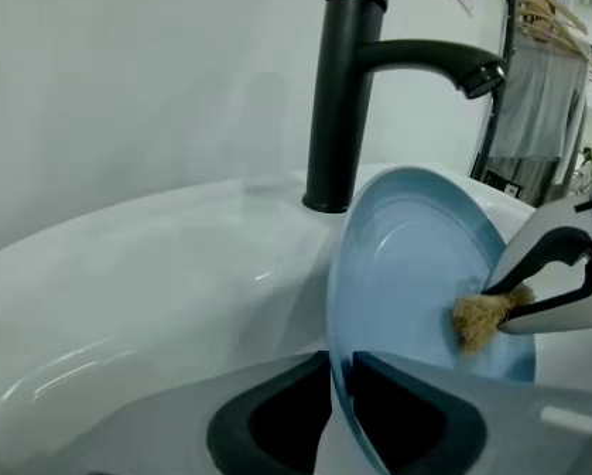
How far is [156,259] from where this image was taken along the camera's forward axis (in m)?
0.12

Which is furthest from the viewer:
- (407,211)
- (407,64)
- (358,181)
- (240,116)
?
(358,181)

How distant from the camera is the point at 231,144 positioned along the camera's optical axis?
209mm

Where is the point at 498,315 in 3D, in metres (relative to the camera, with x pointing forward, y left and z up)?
(0.101, -0.137, -0.054)

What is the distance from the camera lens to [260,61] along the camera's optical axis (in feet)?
0.59

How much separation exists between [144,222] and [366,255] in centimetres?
15.1

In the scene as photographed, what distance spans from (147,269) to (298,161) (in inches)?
7.72

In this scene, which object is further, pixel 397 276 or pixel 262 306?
pixel 397 276

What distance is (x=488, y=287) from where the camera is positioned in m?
0.12

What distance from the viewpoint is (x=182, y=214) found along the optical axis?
14.8cm

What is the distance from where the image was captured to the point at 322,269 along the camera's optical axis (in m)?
0.13

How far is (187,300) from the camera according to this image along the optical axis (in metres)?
0.10

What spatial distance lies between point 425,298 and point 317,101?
160 millimetres

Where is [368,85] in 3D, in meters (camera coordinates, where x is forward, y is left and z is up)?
(0.119, -0.043, 0.101)

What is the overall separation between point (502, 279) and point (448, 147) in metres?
0.41

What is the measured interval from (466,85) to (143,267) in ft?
0.64

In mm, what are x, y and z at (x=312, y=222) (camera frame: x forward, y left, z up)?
(160, -12, 11)

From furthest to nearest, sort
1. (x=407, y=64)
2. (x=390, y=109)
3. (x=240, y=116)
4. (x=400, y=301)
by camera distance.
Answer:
(x=390, y=109)
(x=240, y=116)
(x=400, y=301)
(x=407, y=64)

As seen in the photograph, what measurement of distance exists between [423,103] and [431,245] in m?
0.30

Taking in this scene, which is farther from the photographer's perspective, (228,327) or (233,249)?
(233,249)

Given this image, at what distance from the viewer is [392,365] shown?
0.245ft

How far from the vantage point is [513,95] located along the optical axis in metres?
0.47

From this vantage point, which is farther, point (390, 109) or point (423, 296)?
point (390, 109)
